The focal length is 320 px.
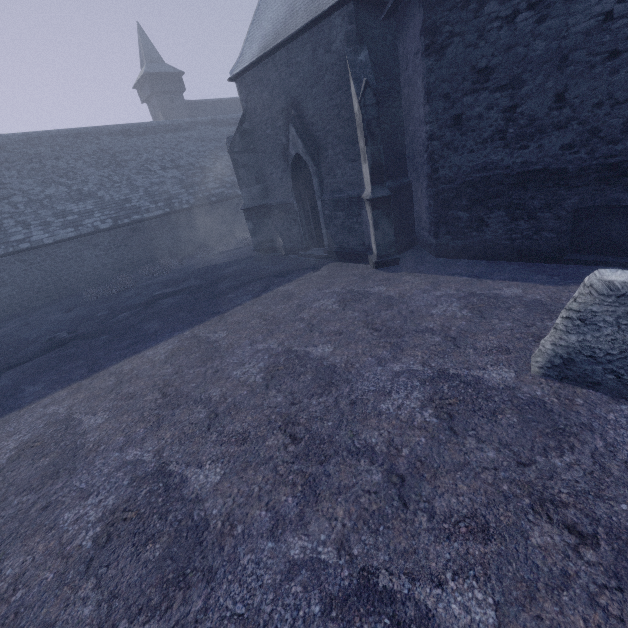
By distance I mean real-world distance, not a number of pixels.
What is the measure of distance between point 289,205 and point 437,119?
22.8 ft

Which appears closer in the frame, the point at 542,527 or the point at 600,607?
the point at 600,607

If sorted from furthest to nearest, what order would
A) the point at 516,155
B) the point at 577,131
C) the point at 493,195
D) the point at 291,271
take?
1. the point at 291,271
2. the point at 493,195
3. the point at 516,155
4. the point at 577,131

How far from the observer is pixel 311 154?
39.8 ft

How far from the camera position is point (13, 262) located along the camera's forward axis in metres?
16.1

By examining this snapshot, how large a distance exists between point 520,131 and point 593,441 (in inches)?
287

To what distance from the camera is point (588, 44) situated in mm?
6315

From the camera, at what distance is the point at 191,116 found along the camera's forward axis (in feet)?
119

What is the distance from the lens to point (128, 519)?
4.16 metres

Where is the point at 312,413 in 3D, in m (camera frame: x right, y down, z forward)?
(-0.02, 1.62, 5.22)

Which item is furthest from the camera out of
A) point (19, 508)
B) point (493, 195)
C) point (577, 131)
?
point (493, 195)

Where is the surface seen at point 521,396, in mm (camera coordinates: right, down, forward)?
(3012, 1195, 4624)

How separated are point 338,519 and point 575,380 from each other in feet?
12.6

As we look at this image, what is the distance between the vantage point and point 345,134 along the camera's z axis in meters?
10.8

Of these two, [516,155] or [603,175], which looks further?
[516,155]

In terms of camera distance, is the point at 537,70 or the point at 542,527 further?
the point at 537,70

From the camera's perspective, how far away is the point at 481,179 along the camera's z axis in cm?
875

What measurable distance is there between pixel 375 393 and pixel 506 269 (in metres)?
6.02

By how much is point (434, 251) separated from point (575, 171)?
4150 millimetres

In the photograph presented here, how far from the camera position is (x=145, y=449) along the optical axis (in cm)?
528

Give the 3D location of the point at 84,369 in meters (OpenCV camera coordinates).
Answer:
(-6.11, 1.48, 8.58)

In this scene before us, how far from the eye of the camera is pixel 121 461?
5147mm

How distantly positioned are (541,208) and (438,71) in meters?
4.50
